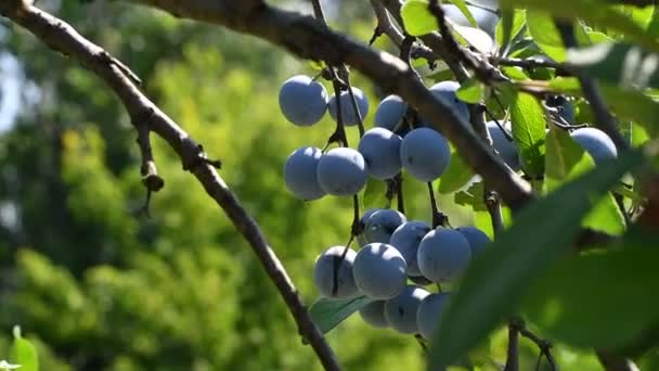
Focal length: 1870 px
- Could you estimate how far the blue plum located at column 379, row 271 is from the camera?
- 0.908 meters
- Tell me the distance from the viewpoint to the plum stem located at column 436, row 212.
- 0.951 meters
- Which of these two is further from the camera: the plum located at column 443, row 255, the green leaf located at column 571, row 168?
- the plum
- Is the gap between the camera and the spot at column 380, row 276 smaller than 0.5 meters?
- no
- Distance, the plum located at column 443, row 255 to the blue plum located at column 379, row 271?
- 0.034 meters
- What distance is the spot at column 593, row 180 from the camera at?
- 0.559 meters
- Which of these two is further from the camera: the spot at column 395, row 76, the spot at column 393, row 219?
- the spot at column 393, row 219
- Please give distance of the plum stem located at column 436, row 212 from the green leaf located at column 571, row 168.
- 0.217 meters
